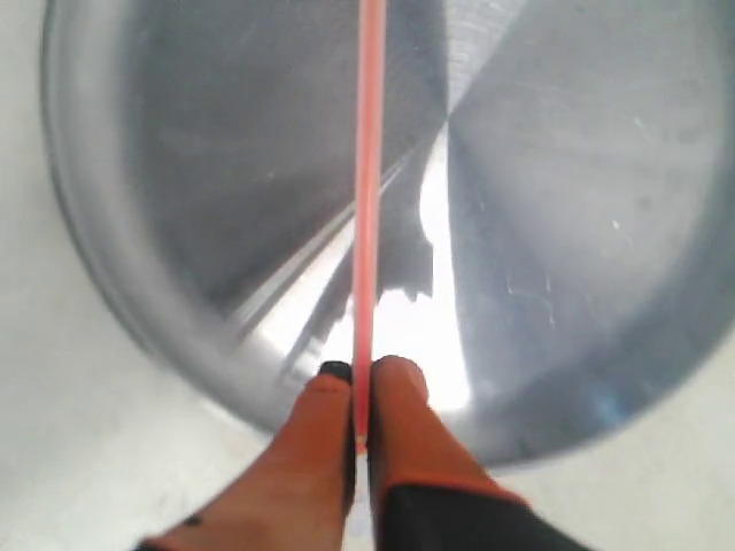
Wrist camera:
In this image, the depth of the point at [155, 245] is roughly 7.9 in.
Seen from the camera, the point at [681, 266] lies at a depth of 8.7 in.
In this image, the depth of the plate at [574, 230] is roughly 8.5 in.
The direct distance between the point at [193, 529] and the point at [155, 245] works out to 6.0 in.
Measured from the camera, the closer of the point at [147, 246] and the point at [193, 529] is the point at [193, 529].
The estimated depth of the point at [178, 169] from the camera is 7.8 in.
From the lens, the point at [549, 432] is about 8.5 in away.
